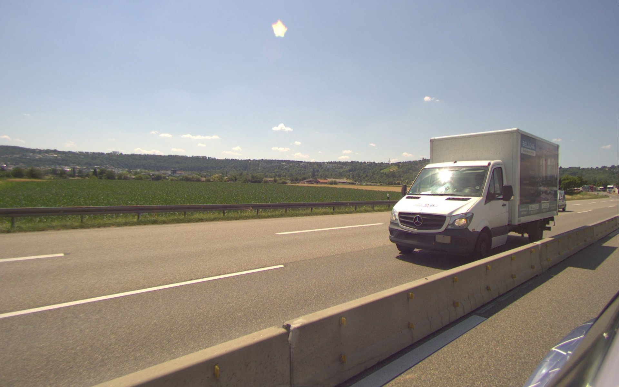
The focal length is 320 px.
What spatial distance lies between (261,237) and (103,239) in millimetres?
4467

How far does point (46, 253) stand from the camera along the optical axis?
7.12 meters

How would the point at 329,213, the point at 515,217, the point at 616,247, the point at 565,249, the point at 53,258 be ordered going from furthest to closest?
1. the point at 329,213
2. the point at 616,247
3. the point at 515,217
4. the point at 565,249
5. the point at 53,258

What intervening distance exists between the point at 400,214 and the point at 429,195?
2.57 feet

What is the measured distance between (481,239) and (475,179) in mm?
2423

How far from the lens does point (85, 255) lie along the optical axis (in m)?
7.10

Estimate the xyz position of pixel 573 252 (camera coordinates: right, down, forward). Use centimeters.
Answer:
(635, 143, 759)

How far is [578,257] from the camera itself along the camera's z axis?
738 cm

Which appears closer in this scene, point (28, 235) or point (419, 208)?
point (419, 208)

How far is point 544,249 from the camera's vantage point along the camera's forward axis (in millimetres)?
6051

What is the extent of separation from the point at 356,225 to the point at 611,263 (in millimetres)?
7949

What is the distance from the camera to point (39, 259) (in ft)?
21.6

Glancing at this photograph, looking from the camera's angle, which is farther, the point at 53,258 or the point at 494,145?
the point at 494,145

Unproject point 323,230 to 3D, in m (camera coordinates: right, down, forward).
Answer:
(0.66, 1.43, 11.76)

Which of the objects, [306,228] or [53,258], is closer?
[53,258]

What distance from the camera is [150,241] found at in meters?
8.97

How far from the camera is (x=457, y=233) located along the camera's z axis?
638 cm

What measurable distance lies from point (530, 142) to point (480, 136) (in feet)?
3.86

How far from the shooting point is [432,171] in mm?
8236

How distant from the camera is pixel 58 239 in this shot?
9.21 meters

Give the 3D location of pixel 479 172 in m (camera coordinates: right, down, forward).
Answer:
(4.54, -0.43, 8.31)

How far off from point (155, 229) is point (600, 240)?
47.7 feet

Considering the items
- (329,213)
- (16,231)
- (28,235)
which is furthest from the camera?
(329,213)
